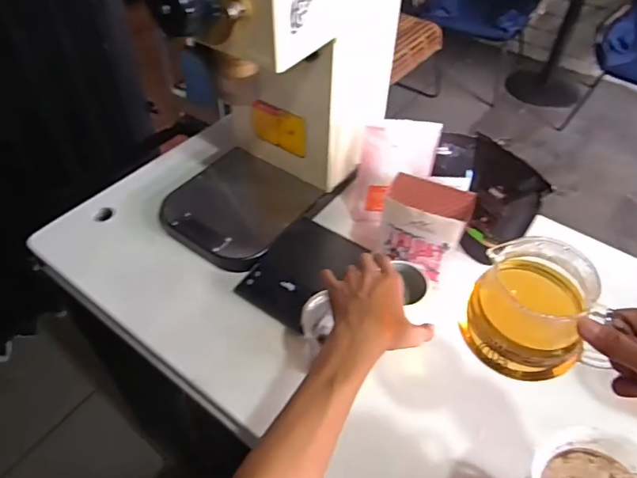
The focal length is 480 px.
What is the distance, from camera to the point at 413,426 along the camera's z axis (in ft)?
1.942

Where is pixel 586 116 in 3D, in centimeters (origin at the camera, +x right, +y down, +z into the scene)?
(126.7, -57.7, 226.1)

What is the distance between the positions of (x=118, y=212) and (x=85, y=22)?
754 mm

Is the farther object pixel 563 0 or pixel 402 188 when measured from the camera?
pixel 563 0

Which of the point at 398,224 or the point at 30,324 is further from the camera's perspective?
the point at 30,324

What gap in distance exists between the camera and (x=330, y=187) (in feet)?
2.691

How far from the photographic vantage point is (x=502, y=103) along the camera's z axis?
2.485 m

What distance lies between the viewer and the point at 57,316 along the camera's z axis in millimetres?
1590

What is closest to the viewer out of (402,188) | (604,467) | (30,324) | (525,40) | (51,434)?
(604,467)

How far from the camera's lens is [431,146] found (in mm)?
718

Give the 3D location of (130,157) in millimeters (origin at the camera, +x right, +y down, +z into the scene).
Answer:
(-618, -267, 1578)

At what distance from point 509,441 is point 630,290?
37.0cm

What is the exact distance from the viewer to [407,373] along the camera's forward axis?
2.079 ft

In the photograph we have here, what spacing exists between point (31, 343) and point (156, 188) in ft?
3.386

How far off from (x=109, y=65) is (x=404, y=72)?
4.222 feet

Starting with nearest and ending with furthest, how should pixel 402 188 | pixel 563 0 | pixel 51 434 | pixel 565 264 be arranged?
pixel 565 264, pixel 402 188, pixel 51 434, pixel 563 0

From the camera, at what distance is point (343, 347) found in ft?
1.399

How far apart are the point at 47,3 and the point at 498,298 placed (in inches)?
51.00

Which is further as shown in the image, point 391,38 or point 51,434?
point 51,434

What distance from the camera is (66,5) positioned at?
1221mm

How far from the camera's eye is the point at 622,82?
2.117 metres

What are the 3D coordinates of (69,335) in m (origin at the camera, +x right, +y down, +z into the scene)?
(-0.820, 0.319, 1.576)

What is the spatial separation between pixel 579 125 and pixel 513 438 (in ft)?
7.011
